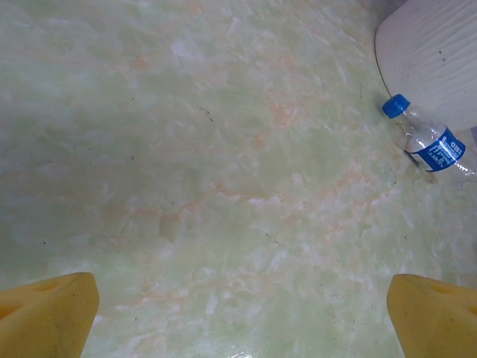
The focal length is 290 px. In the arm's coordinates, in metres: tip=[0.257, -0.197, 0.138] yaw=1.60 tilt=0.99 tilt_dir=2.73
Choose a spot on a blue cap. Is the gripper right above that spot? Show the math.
Blue cap: at (396, 104)
Where the gripper would land: (141, 276)
Gap right in the picture ≈ 0.299 m
Gap up in the picture ≈ 0.223 m
Picture right, in the arm's axes = (cos(yaw), sin(yaw)) = (cos(1.60), sin(1.60)) = (-0.029, 1.000)
Picture up, in the arm's axes = (-sin(yaw), cos(yaw)) = (-1.000, -0.029)
Move = gap right * picture right + gap up * picture up = 0.299 * (-0.029, 1.000) + 0.223 * (-1.000, -0.029) = (-0.232, 0.293) m
Goal = tip + move = (0.257, -0.197) + (-0.232, 0.293) = (0.025, 0.096) m
Length of the move = sqrt((-0.232)^2 + 0.293^2) = 0.374 m
Lined up (within 0.02 m)? 0.374 >= 0.02, so no
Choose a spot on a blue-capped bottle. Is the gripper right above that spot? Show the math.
Blue-capped bottle: at (429, 142)
Where the gripper would land: (141, 276)
Gap right in the picture ≈ 0.340 m
Gap up in the picture ≈ 0.175 m
Picture right, in the arm's axes = (cos(yaw), sin(yaw)) = (cos(1.60), sin(1.60)) = (-0.029, 1.000)
Picture up, in the arm's axes = (-sin(yaw), cos(yaw)) = (-1.000, -0.029)
Move = gap right * picture right + gap up * picture up = 0.340 * (-0.029, 1.000) + 0.175 * (-1.000, -0.029) = (-0.185, 0.335) m
Goal = tip + move = (0.257, -0.197) + (-0.185, 0.335) = (0.072, 0.138) m
Length of the move = sqrt((-0.185)^2 + 0.335^2) = 0.383 m
Lined up (within 0.02 m)? 0.383 >= 0.02, so no
